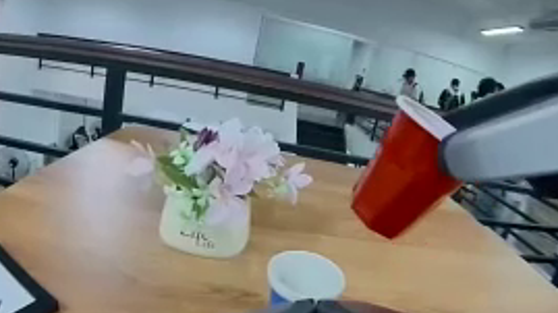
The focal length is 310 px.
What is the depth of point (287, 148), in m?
1.115
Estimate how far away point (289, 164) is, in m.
0.882
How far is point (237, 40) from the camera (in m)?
5.566
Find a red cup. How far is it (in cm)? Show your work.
Position in the image: (403, 171)
Edges: (374, 157), (451, 193)
Size in the image = sqrt((451 - 374)^2 + (193 - 157)^2) = 85 px
Real size: about 5.0 cm
Depth = focal length * real size / size in the image = 310 * 5.0 / 85 = 18.2 cm
